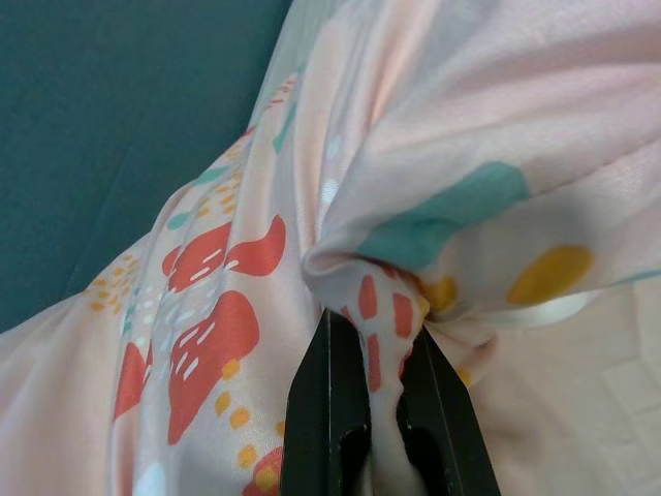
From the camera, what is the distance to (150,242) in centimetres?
20.2

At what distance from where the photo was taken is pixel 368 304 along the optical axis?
0.235 ft

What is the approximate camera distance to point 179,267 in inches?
6.15

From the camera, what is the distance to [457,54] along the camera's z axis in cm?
7.6

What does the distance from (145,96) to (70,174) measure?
12.5 centimetres

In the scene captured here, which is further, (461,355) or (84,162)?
(84,162)

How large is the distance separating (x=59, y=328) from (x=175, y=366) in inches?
3.62

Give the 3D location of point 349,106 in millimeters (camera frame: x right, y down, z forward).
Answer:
(6, -38, 115)

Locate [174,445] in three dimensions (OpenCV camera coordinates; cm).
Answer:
(-3.9, 5.1, 10.6)

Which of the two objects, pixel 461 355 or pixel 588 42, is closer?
pixel 588 42

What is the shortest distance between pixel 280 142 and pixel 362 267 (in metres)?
0.095

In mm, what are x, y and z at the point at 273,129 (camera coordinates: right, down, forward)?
(-22, -46, 168)

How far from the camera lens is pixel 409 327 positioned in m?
0.072

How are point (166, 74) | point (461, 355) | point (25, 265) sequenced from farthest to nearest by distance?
point (166, 74) > point (25, 265) > point (461, 355)

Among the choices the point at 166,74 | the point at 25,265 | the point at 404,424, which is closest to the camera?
the point at 404,424

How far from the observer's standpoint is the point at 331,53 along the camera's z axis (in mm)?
144

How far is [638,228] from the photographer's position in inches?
2.57

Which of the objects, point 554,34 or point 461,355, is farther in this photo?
point 461,355

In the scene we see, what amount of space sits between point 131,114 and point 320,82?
37.6 centimetres

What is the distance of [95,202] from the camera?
0.405 meters

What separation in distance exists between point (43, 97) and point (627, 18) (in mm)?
446

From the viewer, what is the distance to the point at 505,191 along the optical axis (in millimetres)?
64

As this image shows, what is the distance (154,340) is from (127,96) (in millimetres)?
387
